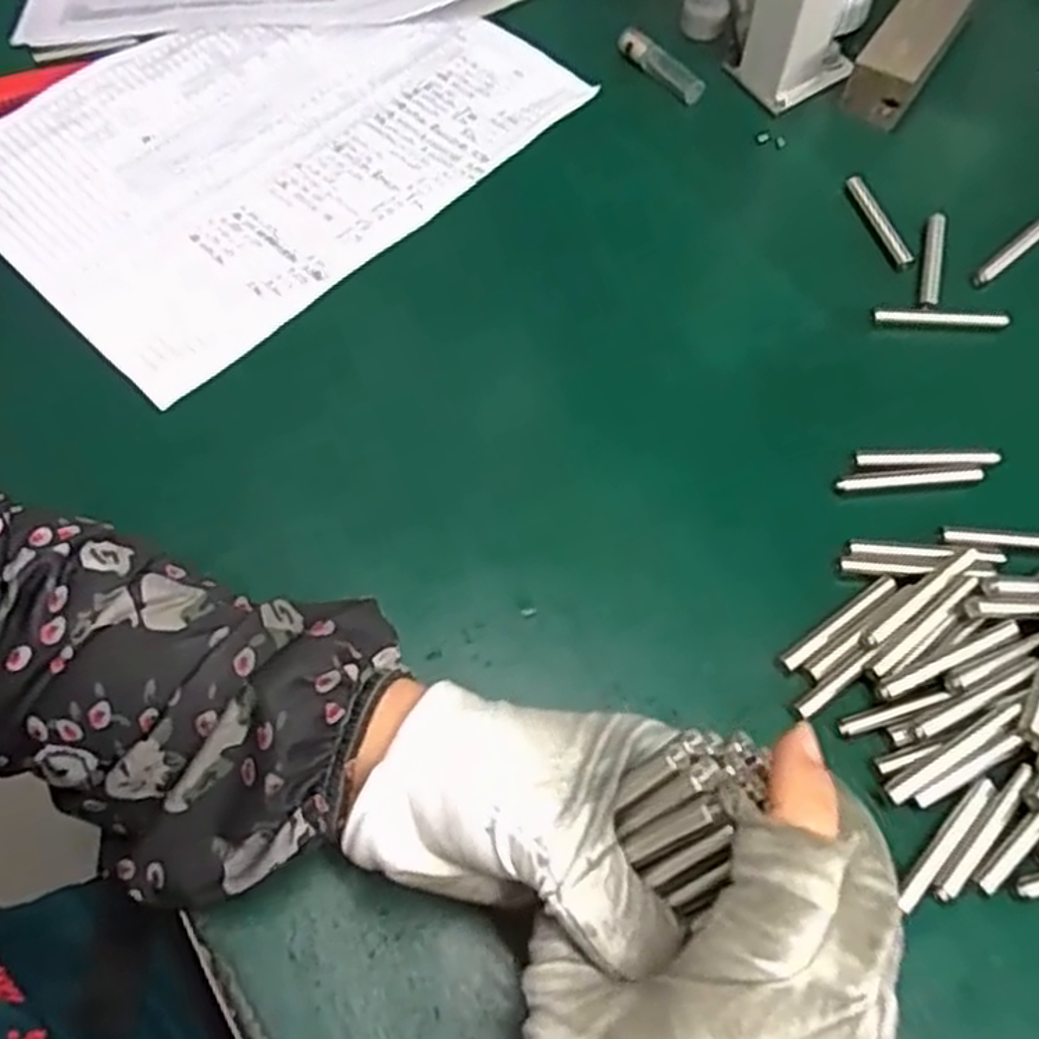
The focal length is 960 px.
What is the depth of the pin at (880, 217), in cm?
46.6
